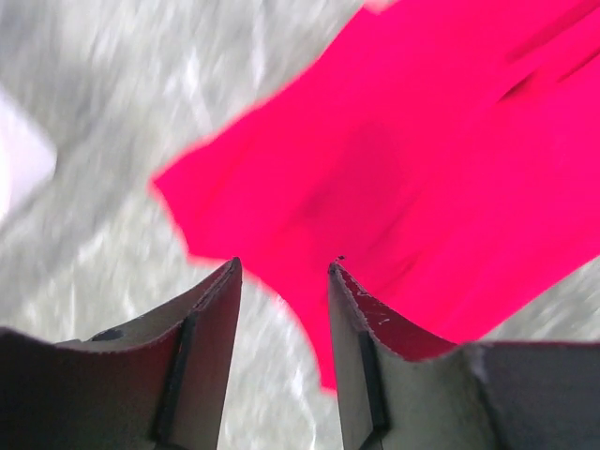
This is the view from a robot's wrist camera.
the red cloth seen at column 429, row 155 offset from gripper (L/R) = 0.09 m right
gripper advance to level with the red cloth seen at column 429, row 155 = 0.11 m
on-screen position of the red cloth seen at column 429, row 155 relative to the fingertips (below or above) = above
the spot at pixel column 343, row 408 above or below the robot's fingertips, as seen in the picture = below
